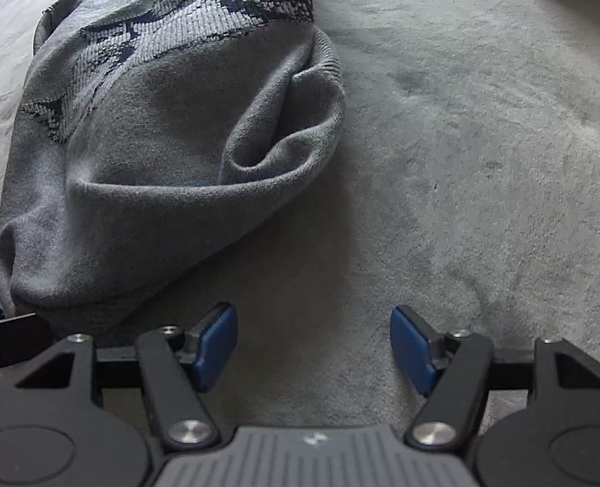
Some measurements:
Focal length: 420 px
> For the spot at [20, 92] and the spot at [87, 39], which is farther from the camera?
the spot at [20, 92]
> Now find how far the spot at [442, 138] is from the spot at [467, 142]. Report lengths in centimeters.
around 1.3 cm
> For this image, determine the depth of the spot at [506, 306]. Report lengths in centimeters.
around 15.0 cm
> What's the range from the camera to the spot at [359, 161] (centimeters)?
around 19.9 cm
> please estimate depth for the spot at [442, 138]
Report lengths in centimeters.
around 19.7 cm
> Determine the distance from the spot at [506, 306] to the spot at [255, 105]. Report lengths in centimeters.
around 14.1 cm
> What's the depth to the spot at [467, 142] (centimeters)?
around 19.3 cm
> is the camera less than 9.9 cm away from the spot at [255, 105]
Yes or no?
no
